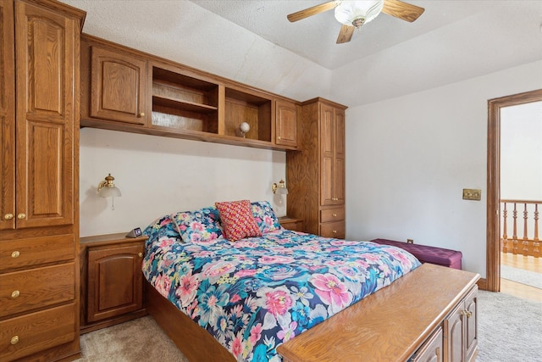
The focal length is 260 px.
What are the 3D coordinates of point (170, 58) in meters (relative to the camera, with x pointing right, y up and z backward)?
(-1.03, 1.26, -2.71)

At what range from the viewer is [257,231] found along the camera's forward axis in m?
2.81

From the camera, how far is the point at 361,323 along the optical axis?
1.25 meters

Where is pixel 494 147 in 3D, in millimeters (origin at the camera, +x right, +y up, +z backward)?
(2486, 377, -2949)

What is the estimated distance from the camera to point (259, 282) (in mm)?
1390

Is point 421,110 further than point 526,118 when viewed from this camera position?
No

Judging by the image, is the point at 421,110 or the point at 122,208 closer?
the point at 122,208

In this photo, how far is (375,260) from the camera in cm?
181

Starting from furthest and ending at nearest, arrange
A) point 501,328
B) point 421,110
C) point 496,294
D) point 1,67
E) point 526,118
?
1. point 526,118
2. point 421,110
3. point 496,294
4. point 501,328
5. point 1,67

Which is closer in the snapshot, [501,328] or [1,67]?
[1,67]

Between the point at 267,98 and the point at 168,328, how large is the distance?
2680mm

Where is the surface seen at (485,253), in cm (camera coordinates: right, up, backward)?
(243, -82, -300)

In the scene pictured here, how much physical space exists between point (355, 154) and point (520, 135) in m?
3.33

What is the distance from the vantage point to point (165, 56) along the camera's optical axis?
2.68 metres

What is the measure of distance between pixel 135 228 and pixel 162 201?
15.4 inches

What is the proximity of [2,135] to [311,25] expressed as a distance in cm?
257

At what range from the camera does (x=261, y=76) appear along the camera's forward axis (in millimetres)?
3316

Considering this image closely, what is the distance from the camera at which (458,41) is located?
2.73 metres

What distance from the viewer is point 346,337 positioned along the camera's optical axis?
1138 millimetres

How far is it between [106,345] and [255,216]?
1702 mm

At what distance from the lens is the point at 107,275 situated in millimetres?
2221

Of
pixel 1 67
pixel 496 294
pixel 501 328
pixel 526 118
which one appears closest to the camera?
pixel 1 67

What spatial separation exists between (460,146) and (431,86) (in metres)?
0.83
